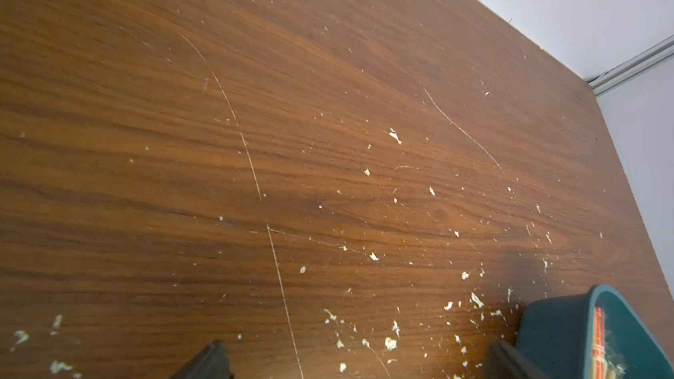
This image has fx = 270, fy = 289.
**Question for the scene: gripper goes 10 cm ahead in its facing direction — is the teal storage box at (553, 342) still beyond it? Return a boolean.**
False

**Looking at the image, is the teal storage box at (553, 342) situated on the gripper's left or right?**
right

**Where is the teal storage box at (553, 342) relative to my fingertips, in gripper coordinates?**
Right 15.2 cm; down 10.1 cm; forward 7.3 cm

